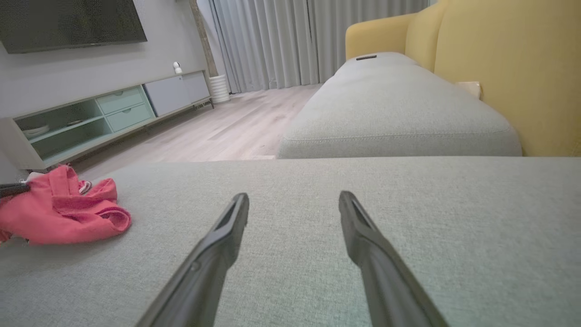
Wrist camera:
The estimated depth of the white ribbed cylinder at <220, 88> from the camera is 10 ft.
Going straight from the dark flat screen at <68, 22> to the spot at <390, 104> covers 8 ft.
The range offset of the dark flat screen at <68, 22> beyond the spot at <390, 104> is 4 ft.
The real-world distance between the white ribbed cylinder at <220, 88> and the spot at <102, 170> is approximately 7 ft.
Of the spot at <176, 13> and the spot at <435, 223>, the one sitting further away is the spot at <176, 13>.
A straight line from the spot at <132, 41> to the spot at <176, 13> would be 3 ft long.
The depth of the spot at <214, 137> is 6 ft.
